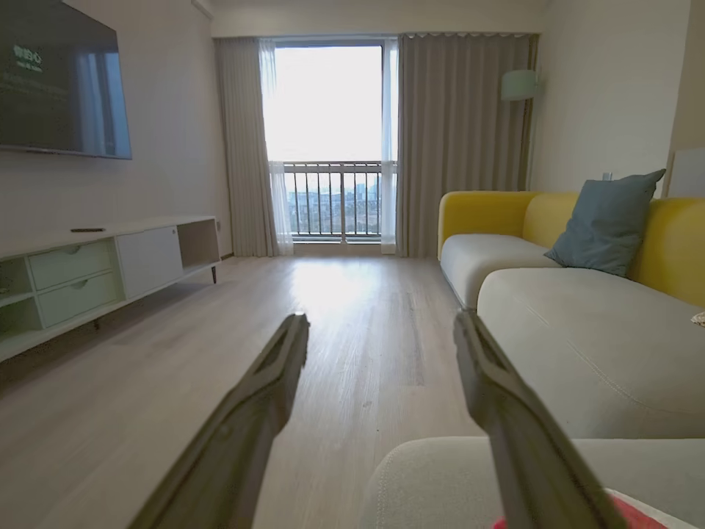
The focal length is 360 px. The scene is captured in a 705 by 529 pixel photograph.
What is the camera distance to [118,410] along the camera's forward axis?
1.226 metres

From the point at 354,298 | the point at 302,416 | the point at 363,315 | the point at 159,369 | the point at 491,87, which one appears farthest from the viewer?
the point at 491,87

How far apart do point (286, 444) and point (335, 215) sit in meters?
2.968

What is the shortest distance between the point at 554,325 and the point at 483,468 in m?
0.633

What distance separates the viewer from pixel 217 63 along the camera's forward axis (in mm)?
3398

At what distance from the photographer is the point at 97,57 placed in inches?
76.66

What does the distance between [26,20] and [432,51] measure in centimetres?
289.3

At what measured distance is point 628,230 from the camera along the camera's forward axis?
1.358 m

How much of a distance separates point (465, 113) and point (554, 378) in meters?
3.120

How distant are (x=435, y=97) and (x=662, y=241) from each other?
8.656 ft

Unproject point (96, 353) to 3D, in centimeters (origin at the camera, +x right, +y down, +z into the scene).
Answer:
(-112.1, 39.0, 166.3)

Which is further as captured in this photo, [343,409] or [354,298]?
[354,298]

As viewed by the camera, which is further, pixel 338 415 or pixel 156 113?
pixel 156 113

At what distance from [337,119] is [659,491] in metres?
3.675

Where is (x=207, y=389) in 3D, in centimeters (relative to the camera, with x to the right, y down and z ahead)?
(-51.4, 44.5, 133.6)

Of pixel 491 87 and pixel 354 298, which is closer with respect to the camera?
pixel 354 298

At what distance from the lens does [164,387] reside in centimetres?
136.1

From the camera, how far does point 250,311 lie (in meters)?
2.155

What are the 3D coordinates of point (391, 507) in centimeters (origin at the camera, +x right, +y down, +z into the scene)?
(4.5, 27.9, 41.4)

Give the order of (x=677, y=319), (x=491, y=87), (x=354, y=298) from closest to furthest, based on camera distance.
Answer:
(x=677, y=319) → (x=354, y=298) → (x=491, y=87)

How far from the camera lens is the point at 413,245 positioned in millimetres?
3684

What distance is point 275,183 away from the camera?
3.647 m

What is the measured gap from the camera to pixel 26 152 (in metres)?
1.639
